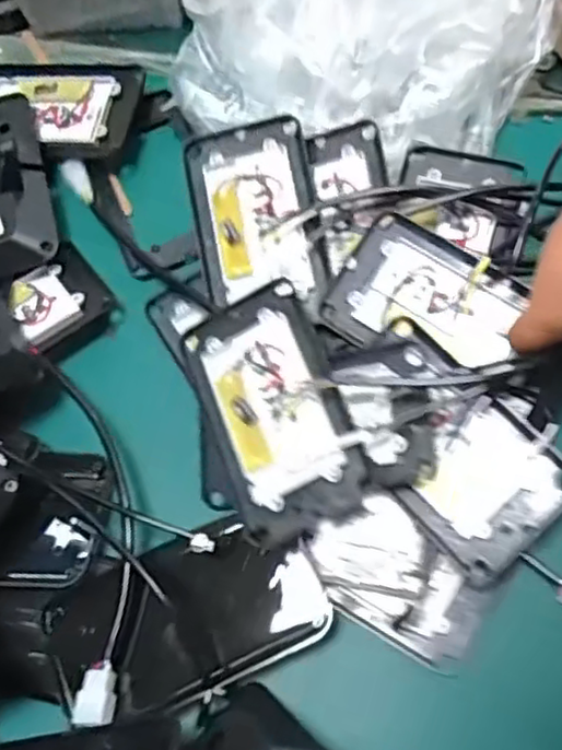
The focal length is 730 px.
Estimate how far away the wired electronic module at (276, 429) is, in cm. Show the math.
Opposite edges: (226, 308), (316, 527)
Actual size ≈ 15.0 cm
Size in pixels = √((316 − 226)² + (527 − 308)²) = 237 px
Depth = focal length × actual size / size in pixels = 730 × 15.0 / 237 = 46.2 cm
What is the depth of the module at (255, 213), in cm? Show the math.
Opposite edges: (282, 117), (312, 311)
Actual size ≈ 13.7 cm
Size in pixels = √((312 − 282)² + (311 − 117)²) = 196 px
Depth = focal length × actual size / size in pixels = 730 × 13.7 / 196 = 51.0 cm
